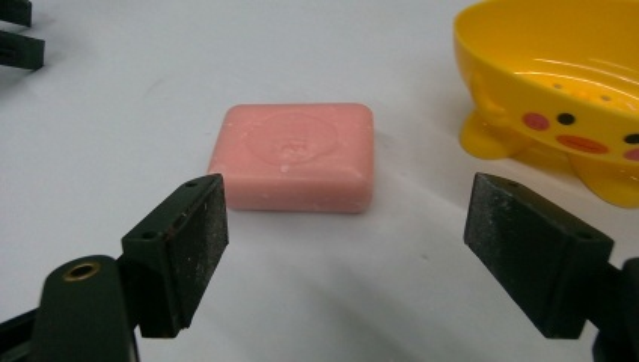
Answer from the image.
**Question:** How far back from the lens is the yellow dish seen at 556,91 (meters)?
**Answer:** 0.114 m.

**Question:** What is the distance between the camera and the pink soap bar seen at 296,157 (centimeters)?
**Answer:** 14.8 cm.

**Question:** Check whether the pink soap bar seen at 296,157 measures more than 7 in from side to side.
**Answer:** No.

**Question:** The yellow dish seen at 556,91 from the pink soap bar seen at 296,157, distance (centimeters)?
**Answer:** 10.2 cm.

